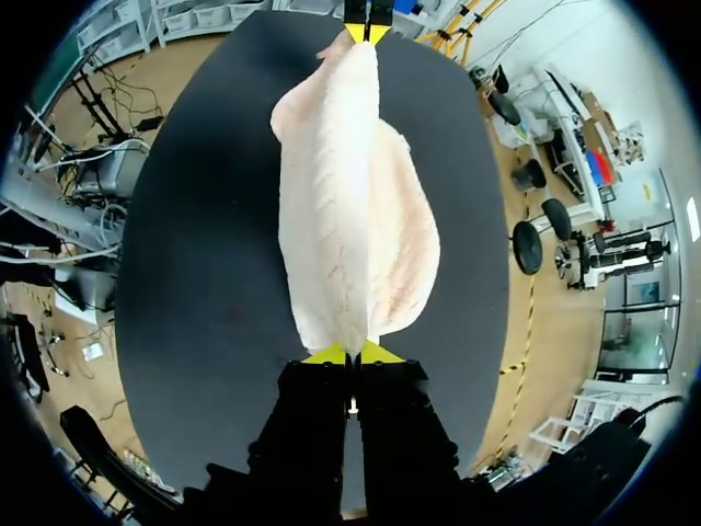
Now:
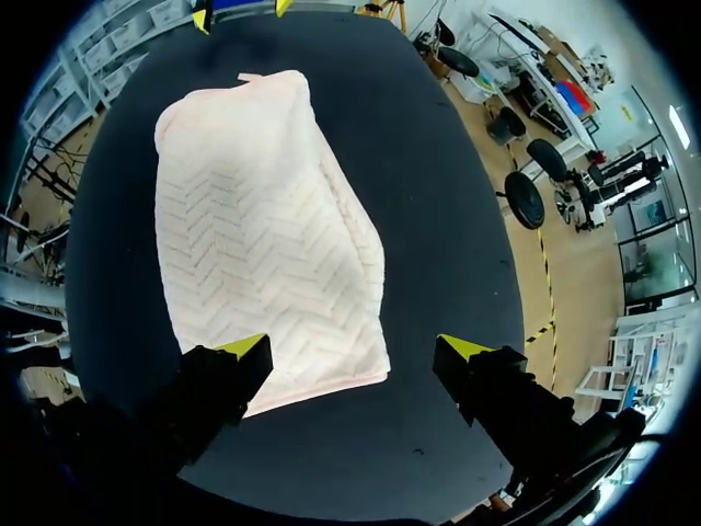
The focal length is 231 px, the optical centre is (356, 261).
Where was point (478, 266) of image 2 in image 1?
[487, 289]
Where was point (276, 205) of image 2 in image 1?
[388, 215]
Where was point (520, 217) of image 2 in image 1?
[519, 261]
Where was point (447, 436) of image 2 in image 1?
[444, 406]
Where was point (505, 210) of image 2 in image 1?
[510, 251]
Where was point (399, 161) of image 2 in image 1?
[455, 203]
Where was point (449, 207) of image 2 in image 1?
[479, 245]
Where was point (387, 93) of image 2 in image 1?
[456, 145]
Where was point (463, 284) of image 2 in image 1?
[476, 298]
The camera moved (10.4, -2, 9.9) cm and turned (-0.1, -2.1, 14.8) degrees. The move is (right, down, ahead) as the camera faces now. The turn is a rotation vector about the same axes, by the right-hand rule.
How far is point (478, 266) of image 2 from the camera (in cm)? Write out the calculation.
Match in image 1: (487, 289)
Lens distortion: too large to triangulate
Depth by eye ≈ 25.9 cm
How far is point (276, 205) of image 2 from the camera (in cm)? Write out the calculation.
Match in image 1: (388, 215)
Lens distortion: small
With the camera's turn undone = (388, 215) rotated by (0.1, 2.1, -14.8) degrees = (384, 207)
Disparity in x = 384 - 276 = 108 px
Pixels from centre = 384 - 356 = 28 px
Depth = (focal length × move right - pixels from centre × move ahead) / disparity = (231 × 10.4 - 28 × 9.9) / 108 = (2402.4 - 277.2) / 108 = 2125.2 / 108 = 19.7 cm
